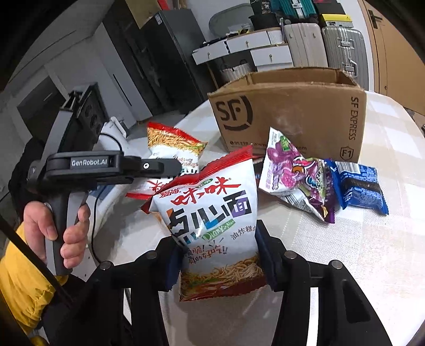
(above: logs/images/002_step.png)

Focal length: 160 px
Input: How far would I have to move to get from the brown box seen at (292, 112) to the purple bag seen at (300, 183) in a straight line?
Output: 7.8 cm
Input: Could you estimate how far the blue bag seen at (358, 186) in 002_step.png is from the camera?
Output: 12.4 cm
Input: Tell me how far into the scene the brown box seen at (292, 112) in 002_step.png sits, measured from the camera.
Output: 15.4 cm
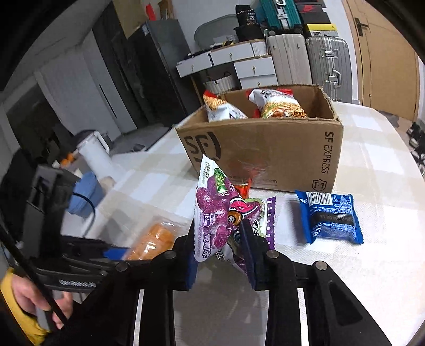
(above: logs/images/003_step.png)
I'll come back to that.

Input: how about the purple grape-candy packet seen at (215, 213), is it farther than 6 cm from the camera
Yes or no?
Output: yes
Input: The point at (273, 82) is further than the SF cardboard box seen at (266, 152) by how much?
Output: 123.6 cm
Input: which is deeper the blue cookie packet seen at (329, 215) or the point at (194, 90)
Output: the point at (194, 90)
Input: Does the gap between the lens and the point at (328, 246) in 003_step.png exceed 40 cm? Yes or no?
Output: no
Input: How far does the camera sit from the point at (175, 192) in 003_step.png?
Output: 30.4 cm
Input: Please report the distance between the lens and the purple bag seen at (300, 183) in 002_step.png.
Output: 15.4 cm
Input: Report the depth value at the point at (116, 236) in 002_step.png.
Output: 24.2 cm
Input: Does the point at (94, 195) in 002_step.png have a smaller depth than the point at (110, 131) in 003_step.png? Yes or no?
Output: yes
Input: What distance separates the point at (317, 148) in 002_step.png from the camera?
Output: 17.1 cm
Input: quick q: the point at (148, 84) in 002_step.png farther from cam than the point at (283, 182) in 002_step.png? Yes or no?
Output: yes
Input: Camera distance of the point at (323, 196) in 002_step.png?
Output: 14.7 cm
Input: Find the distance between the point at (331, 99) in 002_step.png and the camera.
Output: 11.6 cm
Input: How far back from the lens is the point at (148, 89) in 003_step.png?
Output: 202.7 cm
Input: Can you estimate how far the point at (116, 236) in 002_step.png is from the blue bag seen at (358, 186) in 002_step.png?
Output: 36.6 cm
